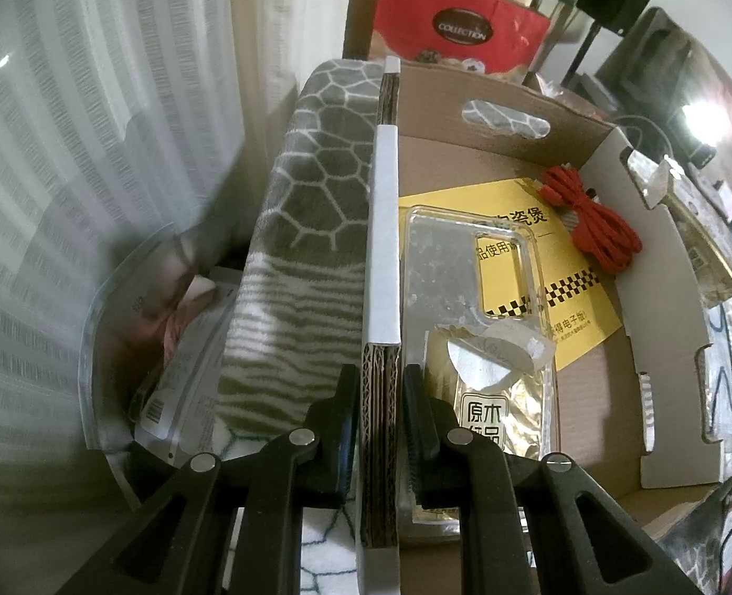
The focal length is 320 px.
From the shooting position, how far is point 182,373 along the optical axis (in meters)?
0.346

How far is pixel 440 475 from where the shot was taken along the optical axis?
0.225 ft

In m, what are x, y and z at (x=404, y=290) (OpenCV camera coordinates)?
(0.018, -0.004, 0.156)

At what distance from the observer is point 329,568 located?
0.114 meters

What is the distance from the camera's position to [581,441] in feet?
0.437

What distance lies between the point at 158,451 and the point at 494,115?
46.3cm

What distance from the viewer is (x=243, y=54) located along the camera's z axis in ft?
0.815

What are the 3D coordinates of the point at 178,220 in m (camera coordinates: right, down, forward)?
(-0.241, -0.098, 0.359)

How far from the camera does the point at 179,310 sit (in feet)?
1.317

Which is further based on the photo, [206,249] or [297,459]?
[206,249]

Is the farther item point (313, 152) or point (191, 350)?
point (191, 350)

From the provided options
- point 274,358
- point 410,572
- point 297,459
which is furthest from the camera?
point 274,358

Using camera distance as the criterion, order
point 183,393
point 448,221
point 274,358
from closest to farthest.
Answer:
point 274,358, point 448,221, point 183,393

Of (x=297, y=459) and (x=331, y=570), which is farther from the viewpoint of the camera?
(x=331, y=570)

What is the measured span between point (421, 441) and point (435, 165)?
0.581 feet

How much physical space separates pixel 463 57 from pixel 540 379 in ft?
2.055

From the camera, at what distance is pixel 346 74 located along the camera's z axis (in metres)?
0.243

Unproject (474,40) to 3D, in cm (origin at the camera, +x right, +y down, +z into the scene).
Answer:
(19.3, -48.2, 44.1)

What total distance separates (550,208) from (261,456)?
0.226 metres

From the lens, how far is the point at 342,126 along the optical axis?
213 millimetres

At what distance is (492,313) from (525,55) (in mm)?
620

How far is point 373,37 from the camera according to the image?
455 mm

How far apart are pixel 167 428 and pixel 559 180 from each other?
450 mm
